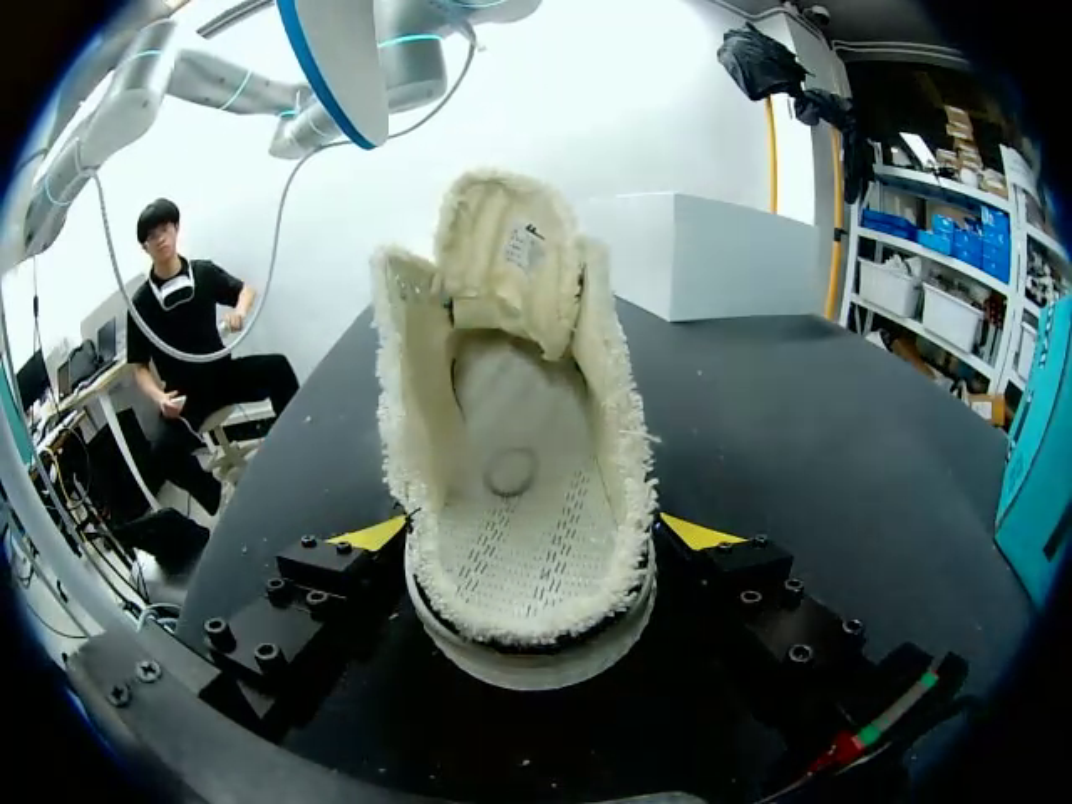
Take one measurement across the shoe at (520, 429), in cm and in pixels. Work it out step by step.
True span ≈ 7.3 cm
Endpoints: (386, 456), (641, 405)
Span in the image = √((641 − 386)² + (456 − 405)²) = 260 px
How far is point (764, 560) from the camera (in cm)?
6.5
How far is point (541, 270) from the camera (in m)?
0.136
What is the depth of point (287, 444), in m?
0.185
